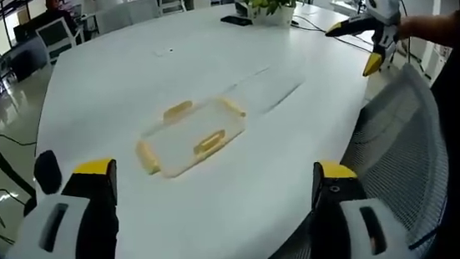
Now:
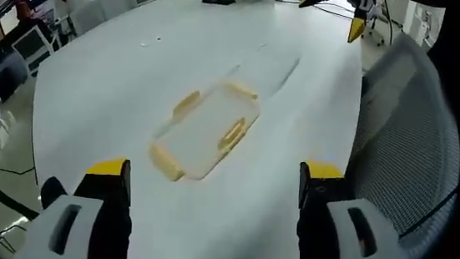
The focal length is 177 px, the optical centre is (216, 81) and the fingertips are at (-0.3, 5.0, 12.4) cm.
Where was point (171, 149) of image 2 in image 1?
[155, 147]
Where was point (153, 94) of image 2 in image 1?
[152, 98]
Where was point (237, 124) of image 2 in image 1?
[215, 135]
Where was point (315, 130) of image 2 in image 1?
[296, 153]
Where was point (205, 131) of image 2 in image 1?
[189, 137]
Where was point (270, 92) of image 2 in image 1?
[259, 112]
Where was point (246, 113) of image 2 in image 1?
[230, 127]
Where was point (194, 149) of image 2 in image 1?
[175, 151]
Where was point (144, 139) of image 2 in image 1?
[133, 135]
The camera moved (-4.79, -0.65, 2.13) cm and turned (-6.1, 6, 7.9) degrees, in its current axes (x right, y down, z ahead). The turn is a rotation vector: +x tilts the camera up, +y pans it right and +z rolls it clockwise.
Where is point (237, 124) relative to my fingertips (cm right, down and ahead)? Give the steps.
Match in image 1: (215, 135)
Lens distortion: small
Corrected for the turn = (215, 135) rotated by (6.1, -6, -7.9) degrees = (203, 116)
Parallax in x = 203 - 237 = -34 px
Pixels from centre = 203 - 216 = -13 px
Depth = (focal length · move right - pixels from centre · move ahead) / parallax = (177 · (-4.79) - (-13) · 2.13) / (-34) = (-847.83 - (-27.69)) / (-34) = -820.14 / (-34) = 24.1 cm
Right of the camera ≈ 2.9 cm
Down from the camera ≈ 6.1 cm
Offset = (right, down, depth) - fingertips = (2.9, 6.1, 24.1) - (-0.3, 5.0, 12.4) = (3.2, 1.1, 11.7) cm
Is that point where the fingertips would close? no
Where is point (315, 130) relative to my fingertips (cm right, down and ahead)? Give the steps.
Match in image 1: (296, 153)
Lens distortion: too large to triangulate
Depth ≈ 25.5 cm
Right of the camera ≈ 16.5 cm
Down from the camera ≈ 8.2 cm
Offset = (right, down, depth) - fingertips = (16.5, 8.2, 25.5) - (-0.3, 5.0, 12.4) = (16.8, 3.2, 13.1) cm
Is that point where the fingertips would close? no
